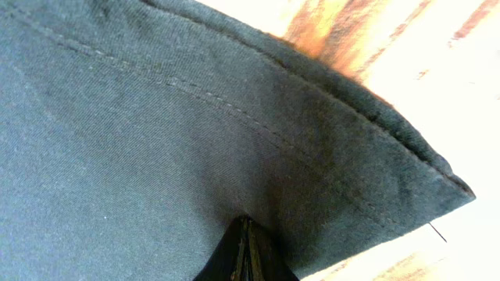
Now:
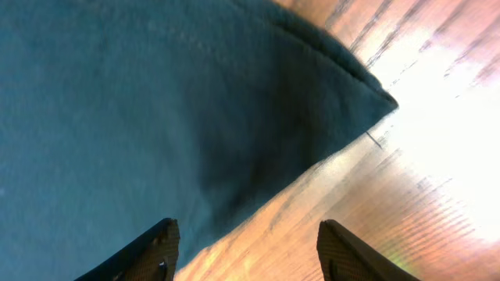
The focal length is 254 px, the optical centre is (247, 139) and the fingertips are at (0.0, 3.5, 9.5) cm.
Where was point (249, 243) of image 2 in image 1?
out of view
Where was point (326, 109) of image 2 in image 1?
[381, 193]
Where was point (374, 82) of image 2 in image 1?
[445, 166]
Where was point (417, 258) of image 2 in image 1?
out of view
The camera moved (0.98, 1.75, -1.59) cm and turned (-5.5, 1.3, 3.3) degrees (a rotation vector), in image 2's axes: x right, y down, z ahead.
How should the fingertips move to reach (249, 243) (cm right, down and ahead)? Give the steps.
Match in image 1: out of view, so can't triangulate
Depth ≈ 13.8 cm
Right of the camera = (x - centre x) * depth / focal length = (249 - 247) * 13.8 / 254 = 0.1 cm
Down from the camera = (y - centre y) * depth / focal length = (243 - 139) * 13.8 / 254 = 5.7 cm
Offset = (right, down, depth) - fingertips = (0.1, 5.7, 13.8) - (0.0, 3.5, 9.5) = (0.1, 2.2, 4.3) cm
Would the fingertips close on that exact spot? no
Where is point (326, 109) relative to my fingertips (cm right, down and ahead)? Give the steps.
Match in image 1: (381, 193)
Lens distortion: small
Without the rotation = (381, 193) rotated by (5.5, -1.3, -3.3) degrees = (374, 160)
Disparity in y = 160 - 109 = 51 px
Pixels from centre = 160 - 139 = 21 px
Depth = (focal length * move down - pixels from centre * move ahead) / disparity = (254 * 1.75 - 21 * (-1.59)) / 51 = (444.5 - (-33.39)) / 51 = 477.89 / 51 = 9.4 cm
Right of the camera = (x - centre x) * depth / focal length = (326 - 247) * 9.4 / 254 = 2.9 cm
Down from the camera = (y - centre y) * depth / focal length = (109 - 139) * 9.4 / 254 = -1.1 cm
Offset = (right, down, depth) - fingertips = (2.9, -1.1, 9.4) - (0.0, 3.5, 9.5) = (2.9, -4.6, -0.1) cm
Would the fingertips close on that exact spot? no
